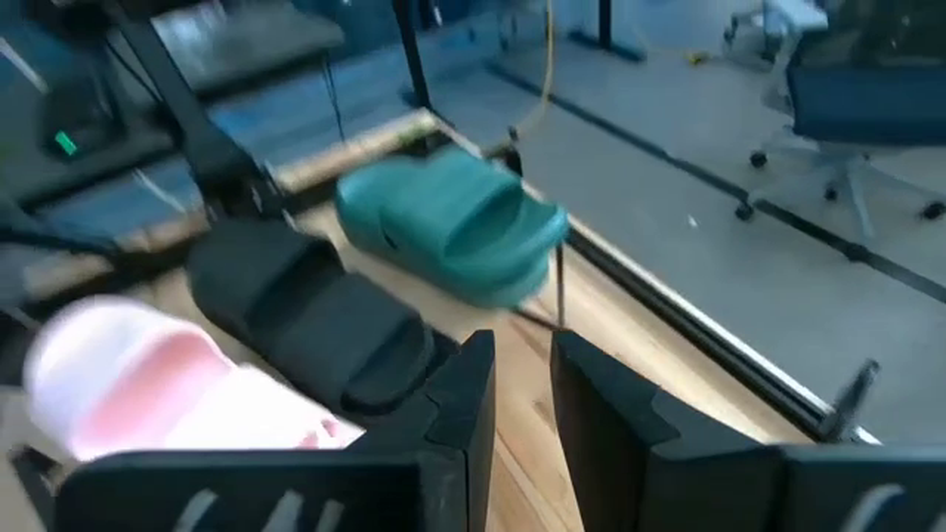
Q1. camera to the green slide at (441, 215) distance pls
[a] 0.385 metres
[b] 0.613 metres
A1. [a]

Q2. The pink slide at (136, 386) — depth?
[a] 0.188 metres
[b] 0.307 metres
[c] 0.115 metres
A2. [b]

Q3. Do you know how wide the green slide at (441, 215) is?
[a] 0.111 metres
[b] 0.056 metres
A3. [a]

